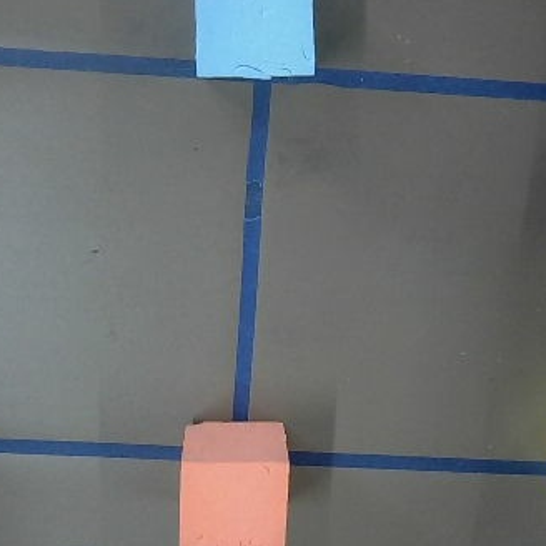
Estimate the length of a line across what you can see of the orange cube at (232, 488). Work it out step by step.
True size ≈ 6.0 cm
Edge pixels: (180, 488), (287, 488)
Apparent size = 287 - 180 = 107 px
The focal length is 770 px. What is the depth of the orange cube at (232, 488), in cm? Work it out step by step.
Depth = focal length · true size / apparent size = 770 · 6.0 / 107 = 43.2 cm
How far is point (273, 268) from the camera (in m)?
0.469
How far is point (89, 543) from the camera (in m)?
0.508
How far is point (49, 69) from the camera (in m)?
0.436
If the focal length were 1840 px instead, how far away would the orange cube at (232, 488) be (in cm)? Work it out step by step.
Depth = focal length · true size / apparent size = 1840 · 6.0 / 107 = 103.2 cm
